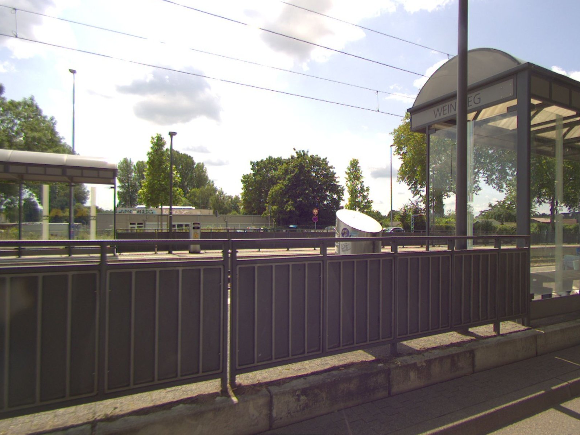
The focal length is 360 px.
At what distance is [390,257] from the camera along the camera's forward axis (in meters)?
2.94

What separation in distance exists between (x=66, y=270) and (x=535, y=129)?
1159 cm

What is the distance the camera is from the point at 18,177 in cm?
1234

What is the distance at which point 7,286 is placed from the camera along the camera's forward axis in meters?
8.80

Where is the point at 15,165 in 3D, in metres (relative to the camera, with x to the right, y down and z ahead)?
(-7.97, -1.45, 10.80)

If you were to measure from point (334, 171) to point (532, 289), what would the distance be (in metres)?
63.6

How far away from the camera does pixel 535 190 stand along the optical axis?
146 feet

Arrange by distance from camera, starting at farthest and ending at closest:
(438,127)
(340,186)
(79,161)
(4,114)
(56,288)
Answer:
(340,186), (4,114), (79,161), (56,288), (438,127)

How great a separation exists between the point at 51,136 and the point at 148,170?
1824 cm

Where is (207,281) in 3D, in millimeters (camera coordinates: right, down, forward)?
(-2112, 1599, 9368)

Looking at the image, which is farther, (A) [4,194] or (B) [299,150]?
(B) [299,150]

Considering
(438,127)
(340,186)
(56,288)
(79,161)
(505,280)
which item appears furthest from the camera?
(340,186)

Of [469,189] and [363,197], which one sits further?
[363,197]

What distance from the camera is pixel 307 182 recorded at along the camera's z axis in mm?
64223

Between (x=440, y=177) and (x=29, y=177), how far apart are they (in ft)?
110

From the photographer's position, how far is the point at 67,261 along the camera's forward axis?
33.1 feet

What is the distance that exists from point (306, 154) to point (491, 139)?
6227 cm

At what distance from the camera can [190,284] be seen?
905 cm

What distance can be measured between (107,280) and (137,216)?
171 ft

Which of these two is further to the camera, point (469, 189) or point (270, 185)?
point (270, 185)

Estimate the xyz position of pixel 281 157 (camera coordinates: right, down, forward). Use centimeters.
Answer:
(-146, -1093, 6852)

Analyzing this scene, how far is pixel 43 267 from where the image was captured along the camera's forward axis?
984 centimetres

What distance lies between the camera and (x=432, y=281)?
10.4 feet
